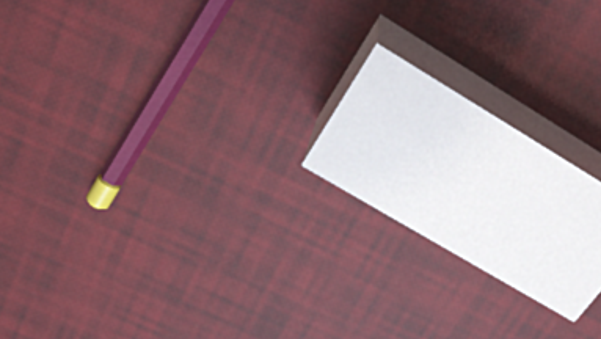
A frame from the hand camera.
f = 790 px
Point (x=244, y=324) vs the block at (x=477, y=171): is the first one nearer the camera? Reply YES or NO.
NO.
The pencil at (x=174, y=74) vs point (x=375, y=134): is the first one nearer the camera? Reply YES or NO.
NO.
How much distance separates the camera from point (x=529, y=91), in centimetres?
25.7
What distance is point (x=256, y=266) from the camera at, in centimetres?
29.2
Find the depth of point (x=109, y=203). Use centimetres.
28.3
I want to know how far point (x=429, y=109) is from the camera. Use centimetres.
21.8
